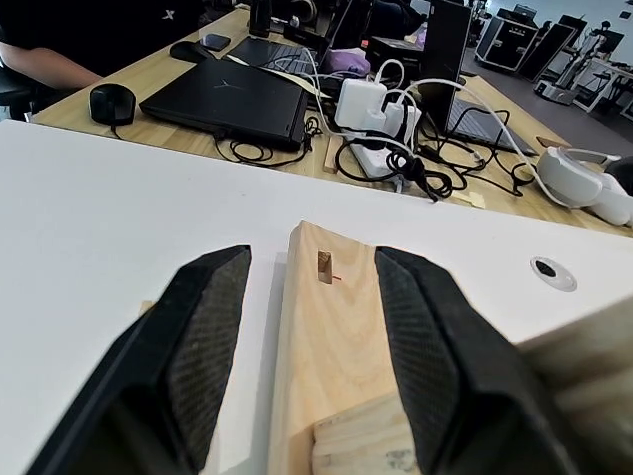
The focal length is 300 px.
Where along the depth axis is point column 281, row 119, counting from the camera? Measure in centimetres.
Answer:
52.8 centimetres or so.
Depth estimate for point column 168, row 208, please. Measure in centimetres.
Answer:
It's about 32.9 centimetres away.
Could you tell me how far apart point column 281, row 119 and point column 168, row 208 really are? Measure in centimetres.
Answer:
Approximately 28.1 centimetres.
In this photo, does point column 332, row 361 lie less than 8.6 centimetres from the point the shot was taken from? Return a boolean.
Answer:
False
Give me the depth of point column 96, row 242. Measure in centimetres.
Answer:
I'd say 27.7 centimetres.
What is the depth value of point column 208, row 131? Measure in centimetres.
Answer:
I'd say 48.4 centimetres.
